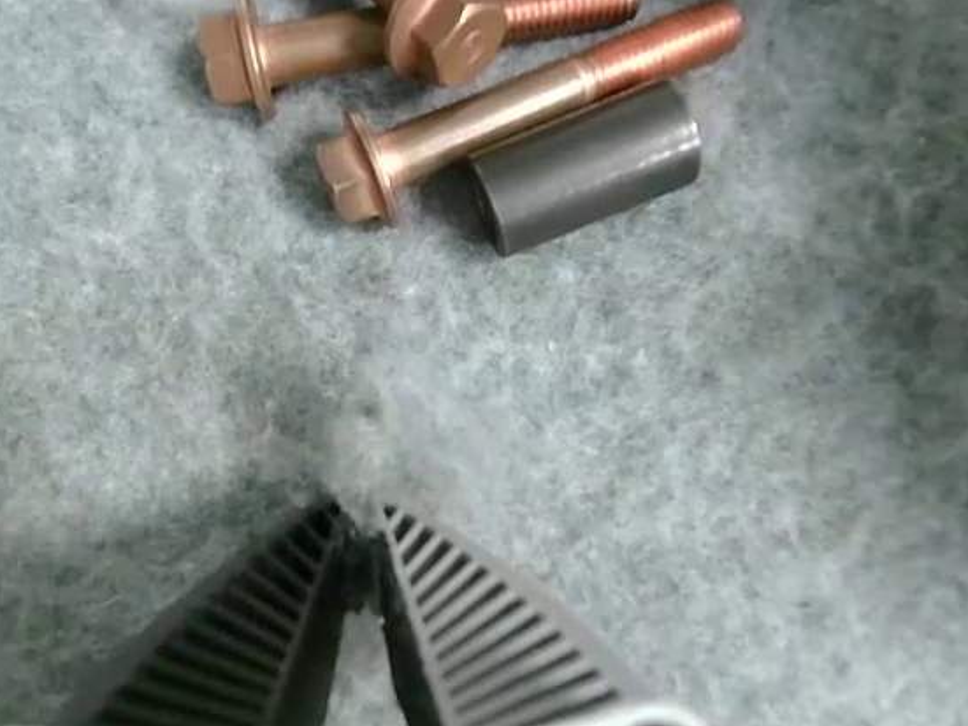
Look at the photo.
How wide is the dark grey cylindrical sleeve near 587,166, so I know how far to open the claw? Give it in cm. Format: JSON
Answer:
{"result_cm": 1.7}
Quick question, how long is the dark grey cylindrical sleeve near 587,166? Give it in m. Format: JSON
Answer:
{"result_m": 0.036}
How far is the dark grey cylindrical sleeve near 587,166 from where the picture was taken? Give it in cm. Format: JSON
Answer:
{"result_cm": 12.6}
